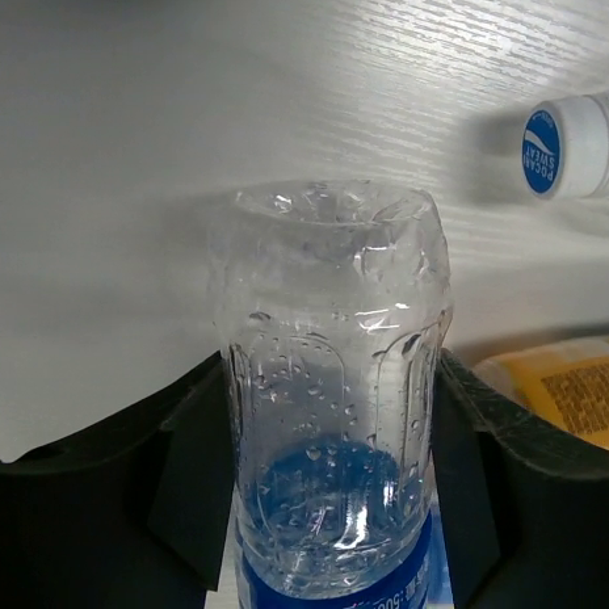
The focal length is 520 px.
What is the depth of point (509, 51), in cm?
16.9
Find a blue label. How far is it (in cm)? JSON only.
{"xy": [541, 139], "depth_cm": 15.5}
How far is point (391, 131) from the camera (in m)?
0.17
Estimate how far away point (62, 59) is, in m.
0.14
